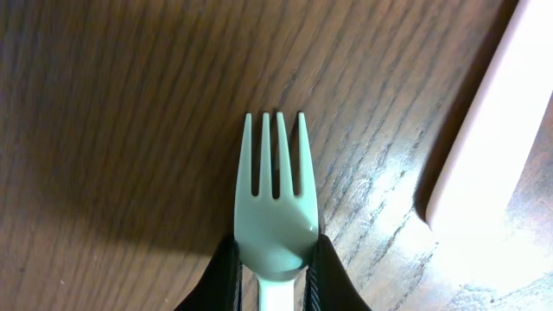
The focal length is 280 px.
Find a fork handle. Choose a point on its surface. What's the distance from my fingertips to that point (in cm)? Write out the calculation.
Where the fingertips would meet: pixel (273, 257), depth ≈ 9.5 cm
Fork handle: pixel (275, 290), depth ≈ 9.6 cm
Forward = object depth − fingertip depth = 9.6 − 9.5 = 0.1 cm
Right of the fingertips ≈ 0.1 cm
Down from the fingertips ≈ 1.2 cm
Total distance = √(forward² + right² + down²) = √(0.1² + 0.1² + 1.2²) = 1.2 cm
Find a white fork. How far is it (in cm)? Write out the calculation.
Location: (275, 221)
Edges: (234, 211), (317, 211)
Span in the image = 317 − 234 = 83 px
Physical span ≈ 2.5 cm
Depth = focal length × physical span ÷ span in the image = 280 × 2.5 ÷ 83 = 8.4 cm
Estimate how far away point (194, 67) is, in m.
0.080
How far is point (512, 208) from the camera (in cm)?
9.2
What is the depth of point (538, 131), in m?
0.084
